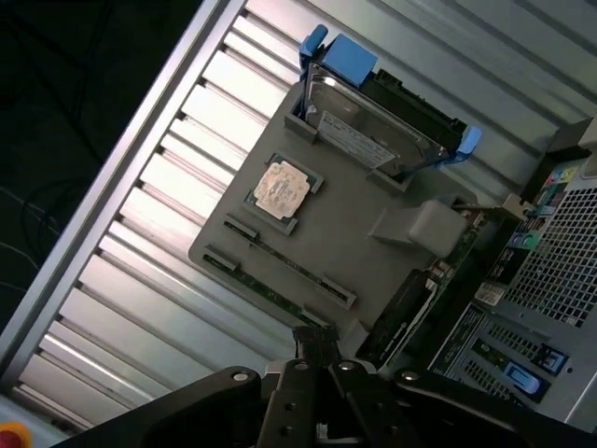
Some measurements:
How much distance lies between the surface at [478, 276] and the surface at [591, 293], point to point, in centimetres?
12.3 centimeters.
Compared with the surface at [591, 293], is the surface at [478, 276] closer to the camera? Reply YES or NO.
NO.
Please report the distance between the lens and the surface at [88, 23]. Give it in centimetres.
112.1 centimeters.
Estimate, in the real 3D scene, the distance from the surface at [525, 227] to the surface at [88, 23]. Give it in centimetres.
132.1 centimeters.
